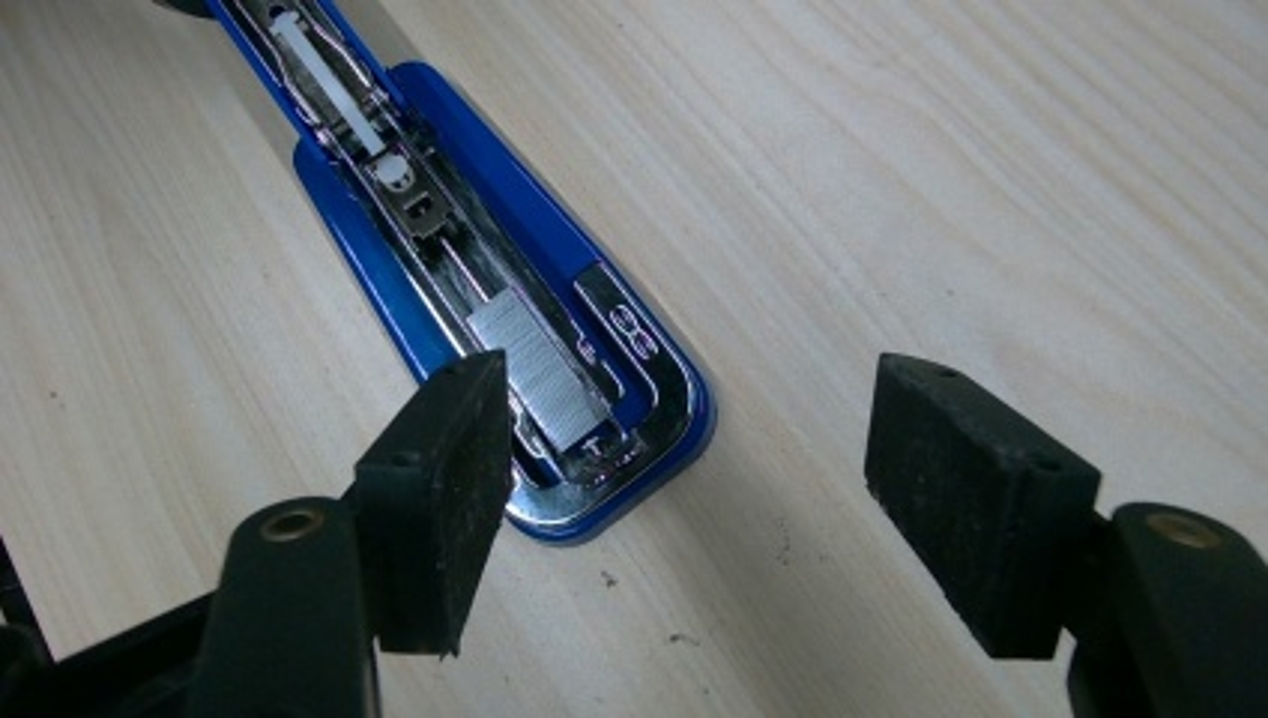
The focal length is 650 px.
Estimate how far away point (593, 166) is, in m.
0.177
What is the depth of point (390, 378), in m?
0.172
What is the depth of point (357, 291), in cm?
17.8
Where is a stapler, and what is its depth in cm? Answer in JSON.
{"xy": [485, 276], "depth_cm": 16.4}
